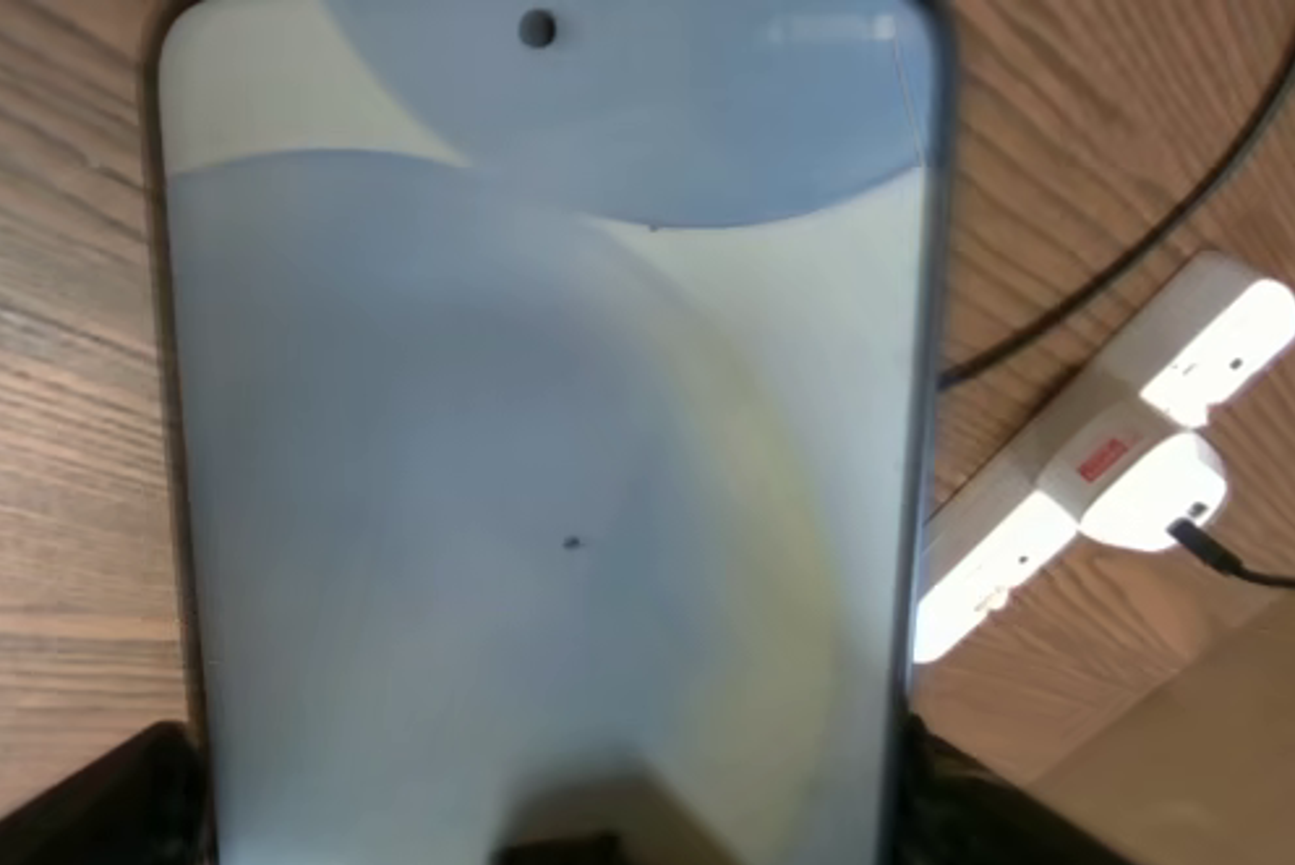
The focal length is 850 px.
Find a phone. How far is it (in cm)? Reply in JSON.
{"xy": [562, 233], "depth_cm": 7.6}
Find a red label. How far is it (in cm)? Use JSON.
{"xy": [1113, 448], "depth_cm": 30.7}
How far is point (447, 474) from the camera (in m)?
0.08
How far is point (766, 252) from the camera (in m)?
0.08
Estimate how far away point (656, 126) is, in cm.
7.4
